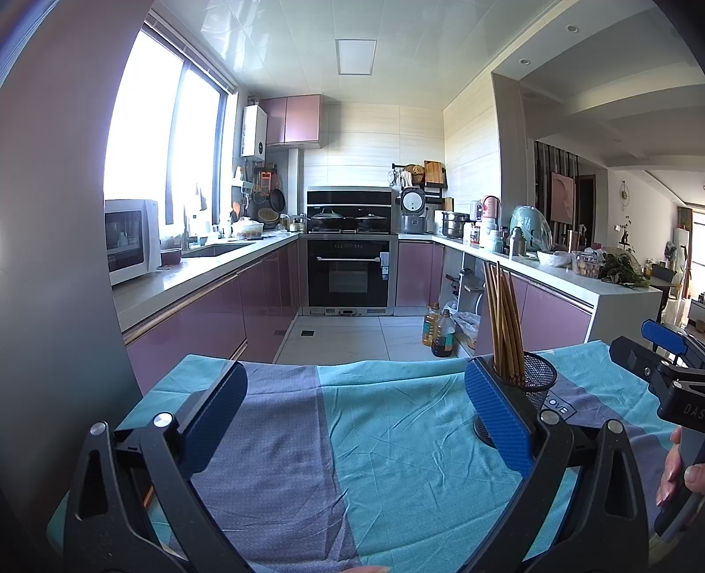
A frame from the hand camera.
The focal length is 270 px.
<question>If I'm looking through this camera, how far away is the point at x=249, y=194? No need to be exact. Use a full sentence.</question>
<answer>In this image, the depth of the point at x=249, y=194 is roughly 96 in.</answer>
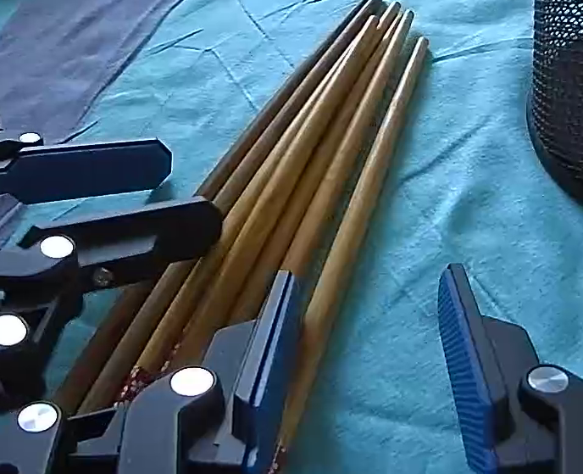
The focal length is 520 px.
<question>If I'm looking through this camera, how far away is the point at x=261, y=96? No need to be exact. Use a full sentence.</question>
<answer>In this image, the depth of the point at x=261, y=96 is roughly 7 in.</answer>
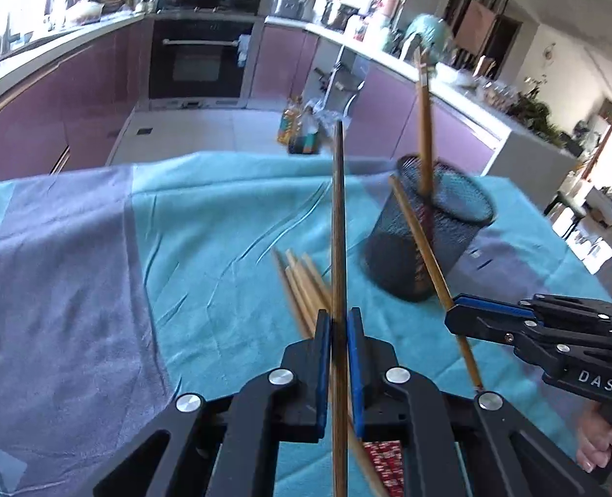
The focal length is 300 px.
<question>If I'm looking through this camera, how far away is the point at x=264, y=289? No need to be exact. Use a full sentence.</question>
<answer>In this image, the depth of the point at x=264, y=289 is roughly 9 in.</answer>
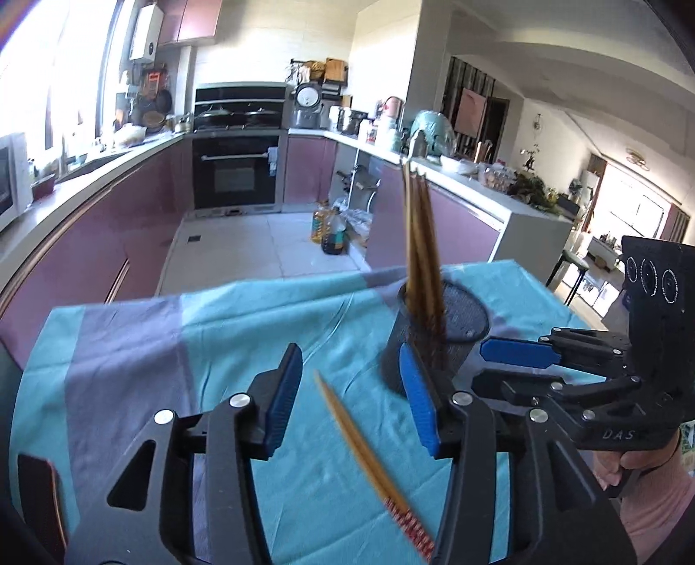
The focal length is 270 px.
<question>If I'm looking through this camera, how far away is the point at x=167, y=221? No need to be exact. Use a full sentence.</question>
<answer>In this image, the depth of the point at x=167, y=221 is roughly 61 in.</answer>
